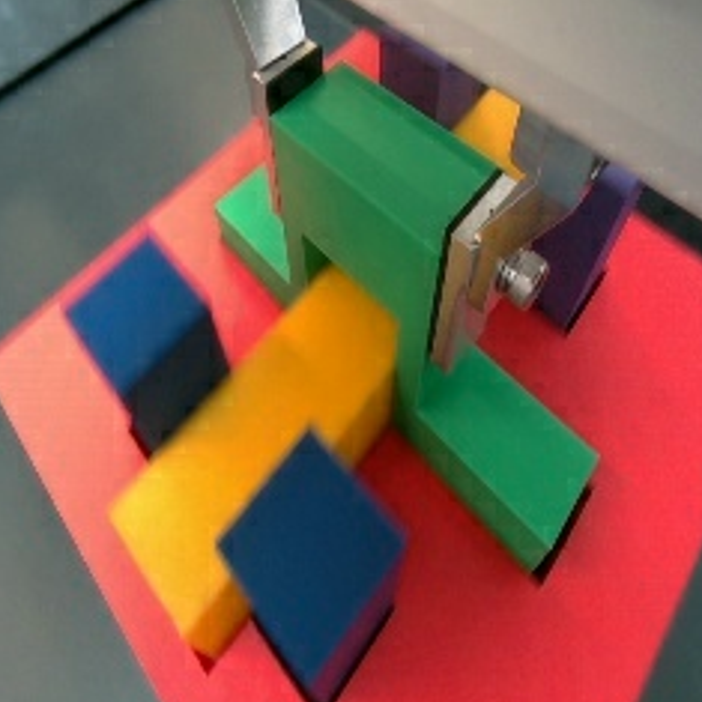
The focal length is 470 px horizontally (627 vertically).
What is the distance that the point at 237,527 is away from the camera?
100 millimetres

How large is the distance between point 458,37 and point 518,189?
3.9 centimetres

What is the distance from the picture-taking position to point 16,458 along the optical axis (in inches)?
8.84

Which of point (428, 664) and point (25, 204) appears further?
point (25, 204)

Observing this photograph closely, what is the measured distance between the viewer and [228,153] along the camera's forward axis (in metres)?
0.23

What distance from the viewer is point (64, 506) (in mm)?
159

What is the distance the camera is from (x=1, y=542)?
20.8 centimetres

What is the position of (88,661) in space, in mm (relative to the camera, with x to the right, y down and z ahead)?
(-109, 96, 188)

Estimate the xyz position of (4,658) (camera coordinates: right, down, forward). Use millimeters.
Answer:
(-144, 96, 189)

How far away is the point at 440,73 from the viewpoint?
166 mm

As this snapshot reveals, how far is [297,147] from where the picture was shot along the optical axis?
0.427 feet

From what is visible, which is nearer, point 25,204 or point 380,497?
point 380,497

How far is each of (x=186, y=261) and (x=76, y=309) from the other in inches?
3.09

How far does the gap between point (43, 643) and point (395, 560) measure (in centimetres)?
17.7

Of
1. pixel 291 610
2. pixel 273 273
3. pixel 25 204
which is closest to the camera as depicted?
pixel 291 610

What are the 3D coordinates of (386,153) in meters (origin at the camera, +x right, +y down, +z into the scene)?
(0.010, -0.040, 0.125)

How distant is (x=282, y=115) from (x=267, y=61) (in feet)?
0.04

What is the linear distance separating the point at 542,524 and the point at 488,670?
0.118 feet

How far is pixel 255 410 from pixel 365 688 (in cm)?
6.9

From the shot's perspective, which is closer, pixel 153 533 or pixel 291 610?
pixel 291 610

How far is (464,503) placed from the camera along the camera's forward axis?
0.16 metres

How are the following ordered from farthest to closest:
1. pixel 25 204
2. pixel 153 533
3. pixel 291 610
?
pixel 25 204 > pixel 153 533 > pixel 291 610

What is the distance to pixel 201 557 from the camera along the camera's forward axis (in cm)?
12.3
